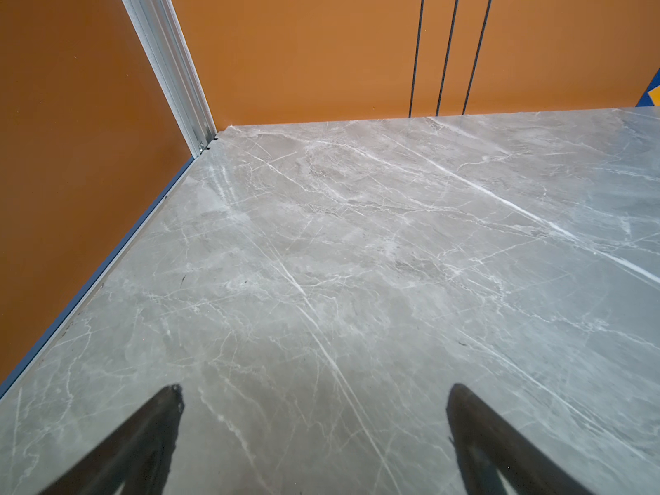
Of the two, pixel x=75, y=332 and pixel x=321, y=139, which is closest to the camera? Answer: Pixel x=75, y=332
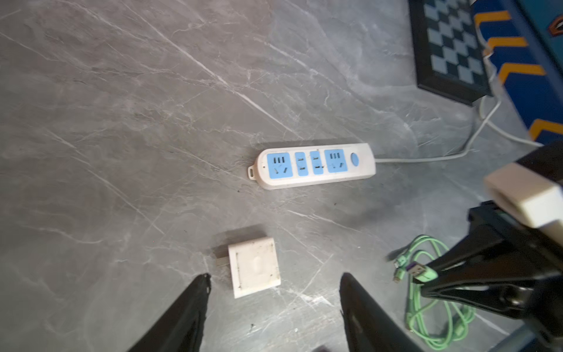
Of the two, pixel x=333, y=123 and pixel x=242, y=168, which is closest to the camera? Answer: Pixel x=242, y=168
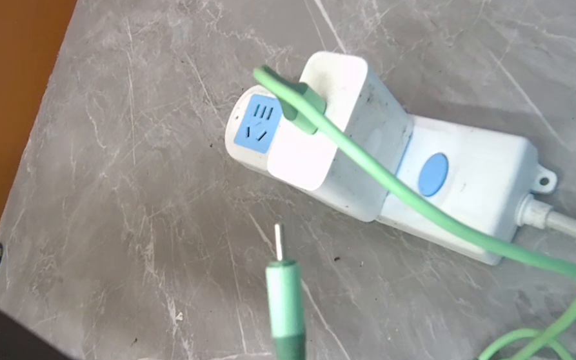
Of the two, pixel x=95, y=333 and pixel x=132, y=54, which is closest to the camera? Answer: Pixel x=95, y=333
